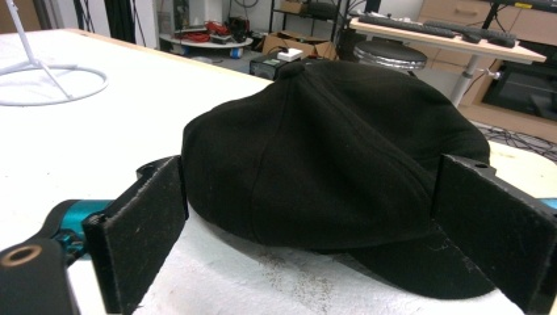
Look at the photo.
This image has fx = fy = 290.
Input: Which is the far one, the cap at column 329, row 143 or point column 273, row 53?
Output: point column 273, row 53
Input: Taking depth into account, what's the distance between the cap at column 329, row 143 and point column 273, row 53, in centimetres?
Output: around 171.0 cm
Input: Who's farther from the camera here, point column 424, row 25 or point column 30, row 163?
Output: point column 424, row 25
